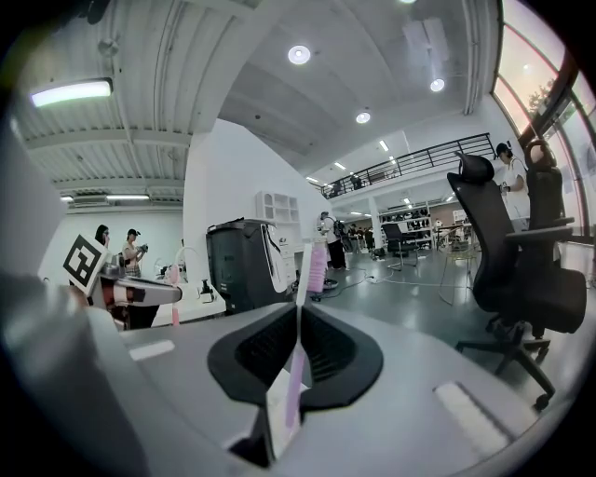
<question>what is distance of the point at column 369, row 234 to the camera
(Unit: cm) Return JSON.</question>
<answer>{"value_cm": 563.3}</answer>
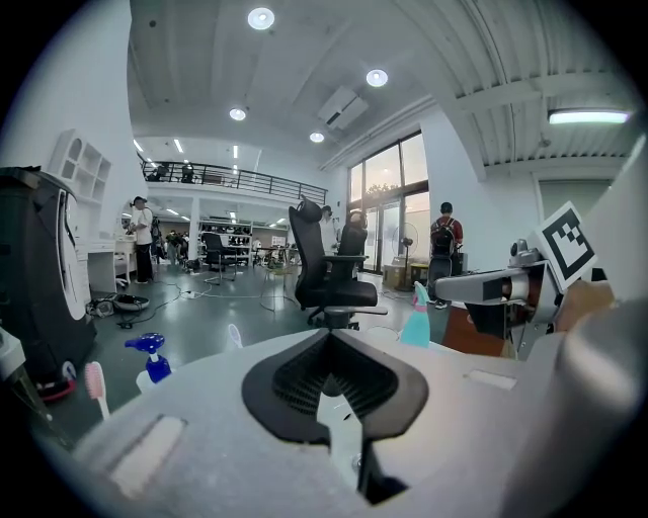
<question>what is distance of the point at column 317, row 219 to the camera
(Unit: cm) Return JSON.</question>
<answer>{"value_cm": 129.5}</answer>
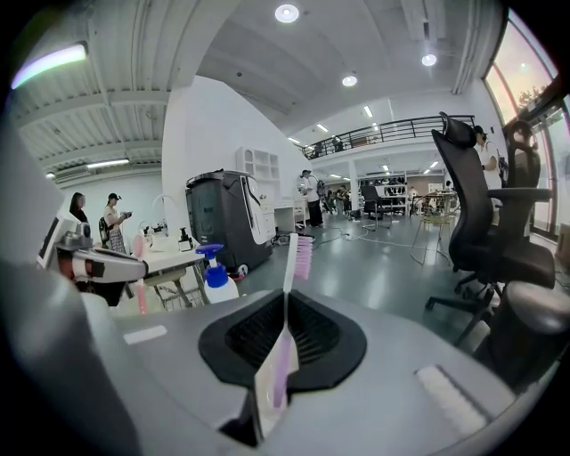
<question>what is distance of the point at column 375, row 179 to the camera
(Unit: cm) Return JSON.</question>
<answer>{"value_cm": 486.4}</answer>
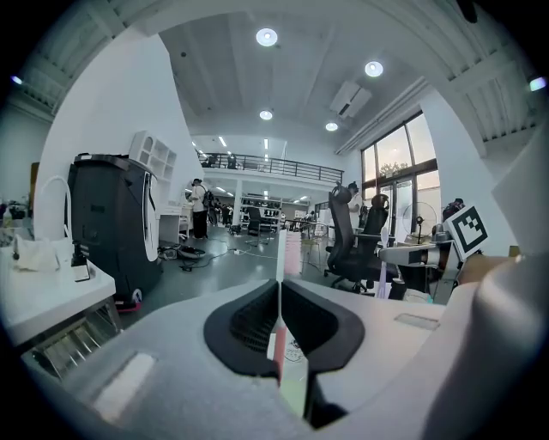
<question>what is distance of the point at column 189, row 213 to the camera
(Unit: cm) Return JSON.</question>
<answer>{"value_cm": 285.9}</answer>
